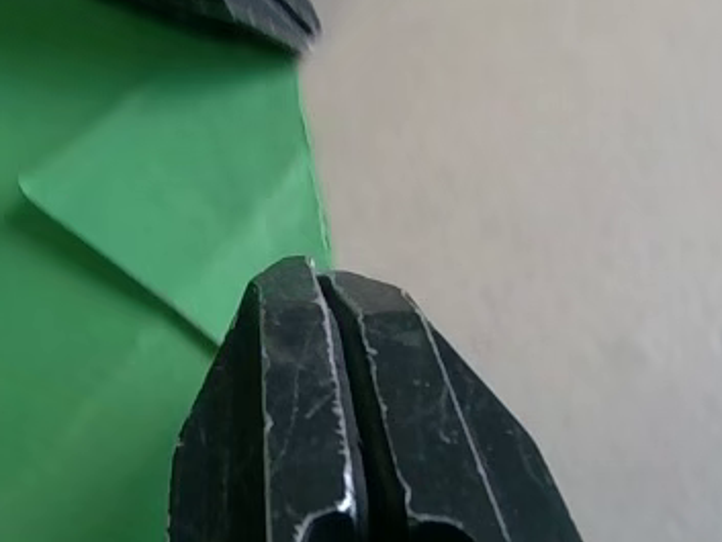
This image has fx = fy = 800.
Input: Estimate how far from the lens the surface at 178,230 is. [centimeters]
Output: Close to 12.3 cm.
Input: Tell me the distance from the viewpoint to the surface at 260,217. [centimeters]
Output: Maybe 12.9 cm.
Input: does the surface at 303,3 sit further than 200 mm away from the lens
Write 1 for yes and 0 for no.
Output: 0
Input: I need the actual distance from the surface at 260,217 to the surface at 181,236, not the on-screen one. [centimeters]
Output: Around 1.4 cm.
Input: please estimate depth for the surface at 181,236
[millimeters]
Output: Around 122 mm.
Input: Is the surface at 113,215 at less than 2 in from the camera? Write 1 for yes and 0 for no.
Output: 0
